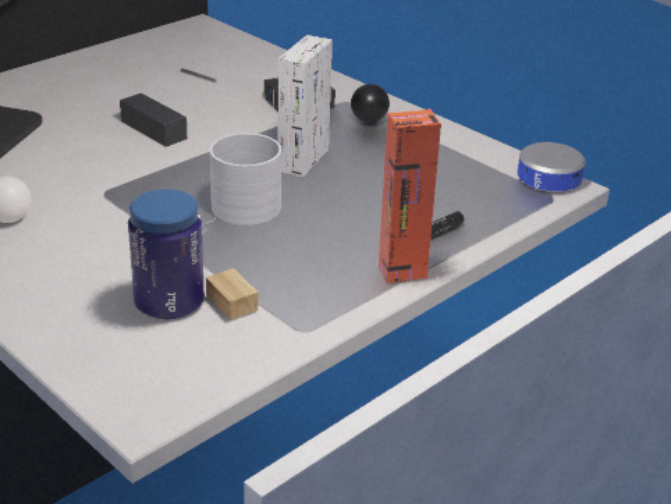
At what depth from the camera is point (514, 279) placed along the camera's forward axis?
2924 millimetres

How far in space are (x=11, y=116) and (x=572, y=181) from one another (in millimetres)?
791

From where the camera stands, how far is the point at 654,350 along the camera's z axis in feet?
4.027

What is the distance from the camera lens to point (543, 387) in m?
1.054

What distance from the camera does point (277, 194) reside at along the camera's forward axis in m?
1.314

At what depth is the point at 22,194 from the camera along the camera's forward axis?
127.4 cm

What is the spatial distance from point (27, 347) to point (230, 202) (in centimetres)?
31.7

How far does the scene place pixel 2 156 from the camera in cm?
143.5

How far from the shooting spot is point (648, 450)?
1.353 metres

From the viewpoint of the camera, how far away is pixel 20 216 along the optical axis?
4.206ft

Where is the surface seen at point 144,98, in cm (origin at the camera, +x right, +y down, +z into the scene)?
(-27.6, -22.2, 152.8)

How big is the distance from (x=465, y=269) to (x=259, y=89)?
556 mm

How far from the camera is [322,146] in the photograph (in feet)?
4.768

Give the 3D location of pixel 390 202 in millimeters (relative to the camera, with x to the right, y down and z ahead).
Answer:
(59, -54, 1160)

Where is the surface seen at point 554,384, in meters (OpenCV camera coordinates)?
(0.216, 0.131, 1.070)
